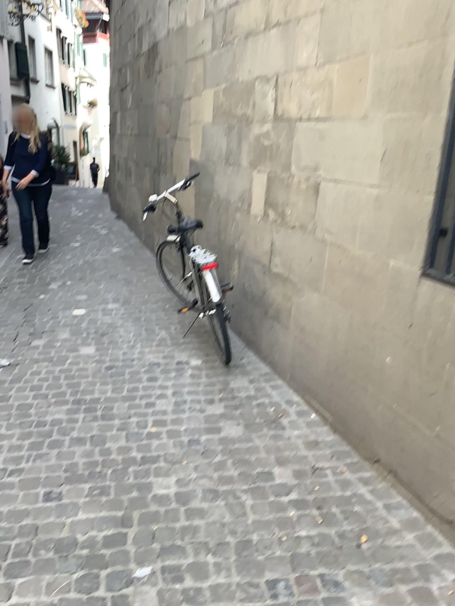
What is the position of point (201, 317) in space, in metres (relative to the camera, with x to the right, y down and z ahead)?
(-0.20, 0.11, 4.45)

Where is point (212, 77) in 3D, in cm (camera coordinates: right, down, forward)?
(-13, -189, 495)

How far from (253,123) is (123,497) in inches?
103

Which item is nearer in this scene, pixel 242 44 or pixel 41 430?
pixel 41 430

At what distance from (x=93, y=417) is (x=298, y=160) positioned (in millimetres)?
1816

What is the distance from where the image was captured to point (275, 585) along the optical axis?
1982 millimetres

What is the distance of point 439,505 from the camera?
2307mm

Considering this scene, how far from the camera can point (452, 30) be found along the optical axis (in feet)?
7.07

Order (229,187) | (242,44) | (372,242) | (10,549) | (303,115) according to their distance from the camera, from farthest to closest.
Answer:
(229,187)
(242,44)
(303,115)
(372,242)
(10,549)

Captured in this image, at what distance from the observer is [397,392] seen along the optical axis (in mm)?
2550

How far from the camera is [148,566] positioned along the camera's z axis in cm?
206

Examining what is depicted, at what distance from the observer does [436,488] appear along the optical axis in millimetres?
2317

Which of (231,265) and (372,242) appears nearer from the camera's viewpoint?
(372,242)

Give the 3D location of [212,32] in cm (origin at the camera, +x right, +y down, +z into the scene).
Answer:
(-13, -225, 493)

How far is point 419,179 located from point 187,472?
1.58m

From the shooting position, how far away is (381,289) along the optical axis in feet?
8.70

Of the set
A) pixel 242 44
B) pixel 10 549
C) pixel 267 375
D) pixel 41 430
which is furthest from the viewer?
pixel 242 44

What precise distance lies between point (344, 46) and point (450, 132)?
93 cm

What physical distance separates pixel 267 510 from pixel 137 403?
3.67 ft

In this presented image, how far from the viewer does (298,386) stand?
3.44m

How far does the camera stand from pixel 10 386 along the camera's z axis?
11.3 ft

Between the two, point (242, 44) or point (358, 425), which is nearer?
point (358, 425)

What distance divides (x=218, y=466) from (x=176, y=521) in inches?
16.0
